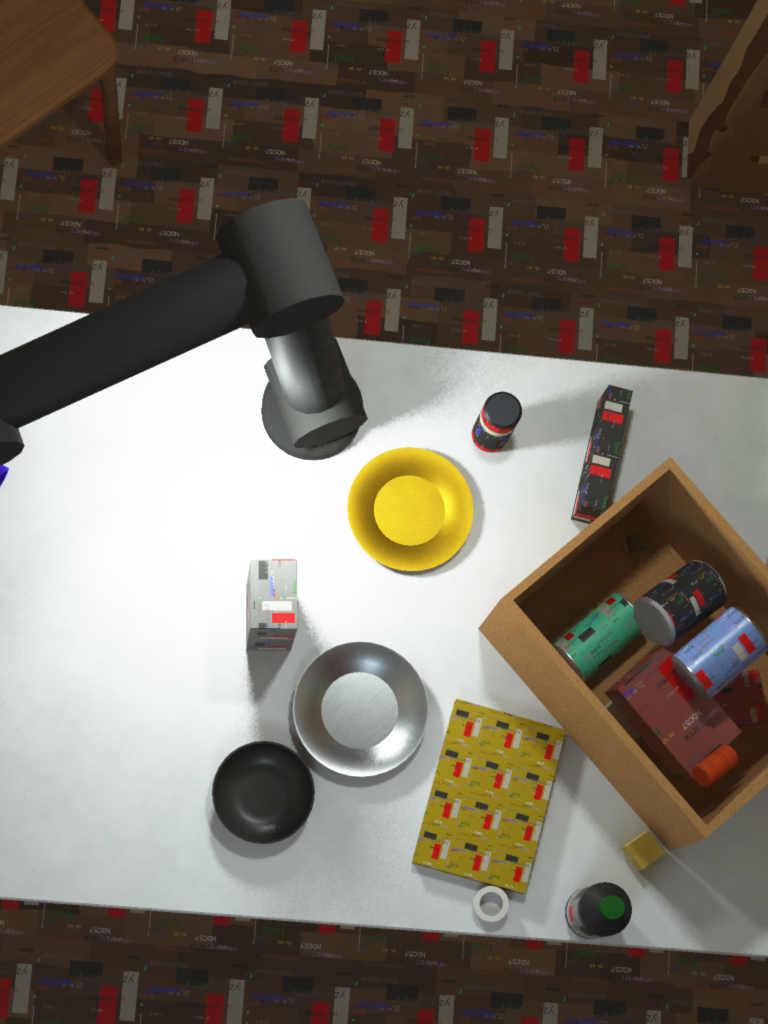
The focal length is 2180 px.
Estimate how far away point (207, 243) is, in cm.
407.8
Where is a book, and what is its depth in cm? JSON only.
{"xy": [489, 796], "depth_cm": 294.9}
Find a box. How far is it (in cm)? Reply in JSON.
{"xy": [671, 713], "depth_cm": 286.9}
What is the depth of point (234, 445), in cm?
304.7
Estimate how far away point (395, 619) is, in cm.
301.2
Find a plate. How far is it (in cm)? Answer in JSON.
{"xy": [360, 709], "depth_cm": 297.5}
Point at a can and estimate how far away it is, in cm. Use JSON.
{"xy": [680, 602], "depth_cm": 285.3}
